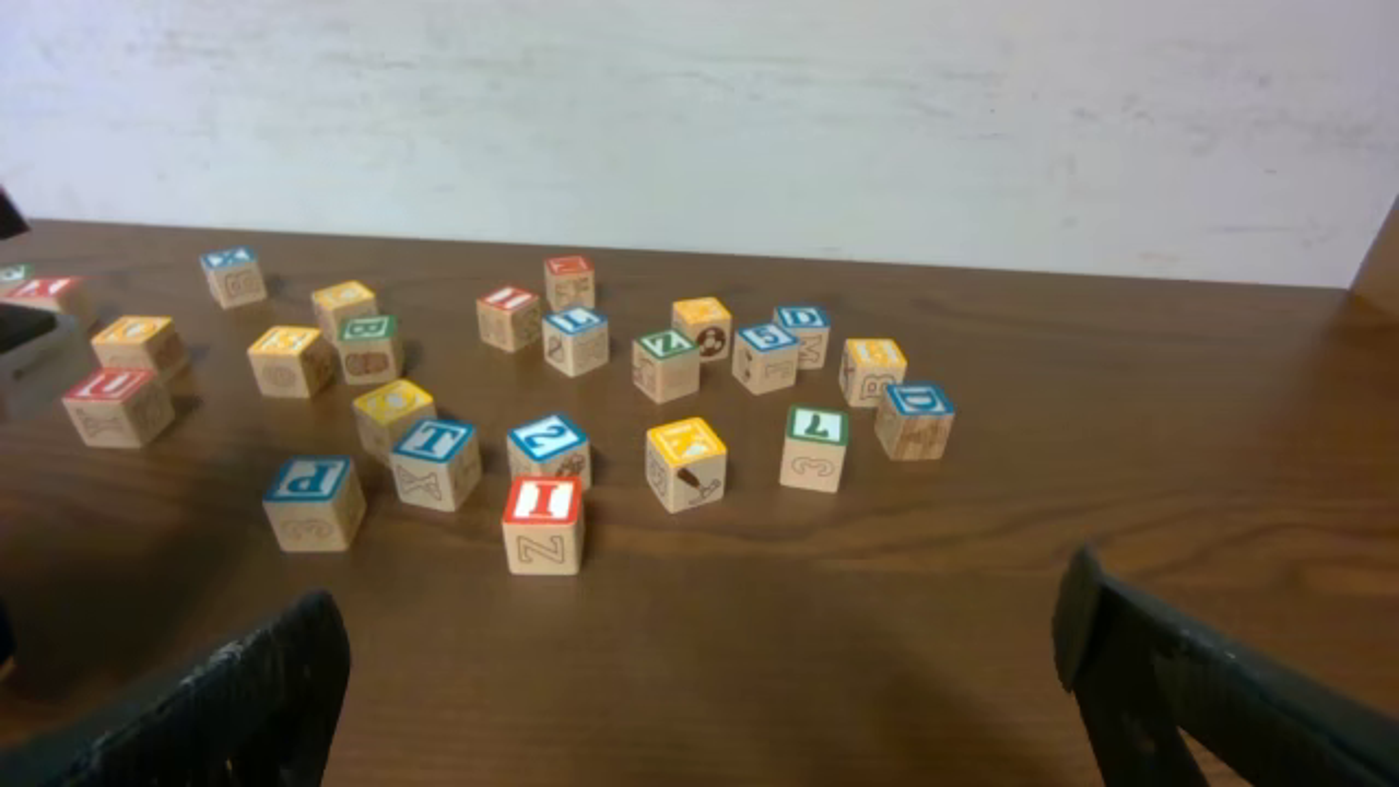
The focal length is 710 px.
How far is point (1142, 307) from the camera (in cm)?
55.6
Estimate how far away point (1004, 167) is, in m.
0.565
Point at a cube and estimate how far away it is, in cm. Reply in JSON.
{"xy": [313, 501], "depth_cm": 29.3}
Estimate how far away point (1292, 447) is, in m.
0.408
